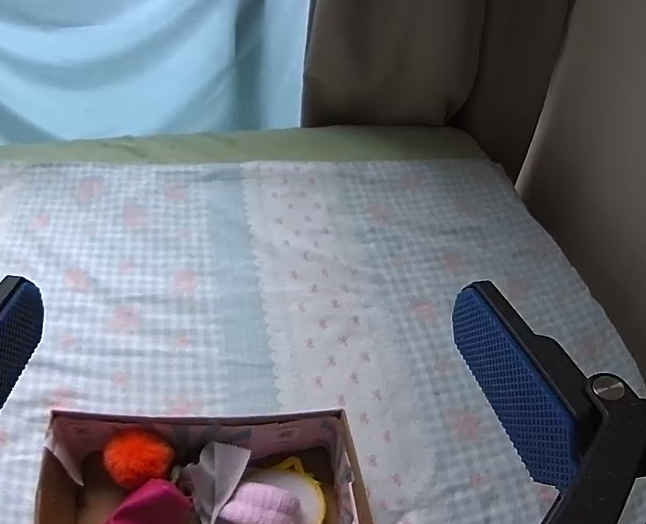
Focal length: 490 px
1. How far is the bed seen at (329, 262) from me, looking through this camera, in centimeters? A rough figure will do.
Around 79 centimeters.
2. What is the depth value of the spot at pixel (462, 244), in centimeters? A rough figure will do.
Around 84 centimeters.
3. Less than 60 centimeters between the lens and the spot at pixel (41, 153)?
No.
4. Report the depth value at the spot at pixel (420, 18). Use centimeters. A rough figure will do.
Around 87 centimeters.
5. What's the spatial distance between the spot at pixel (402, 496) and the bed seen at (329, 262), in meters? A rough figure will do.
Around 0.39 meters.
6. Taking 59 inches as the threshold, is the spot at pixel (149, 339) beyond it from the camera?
No.
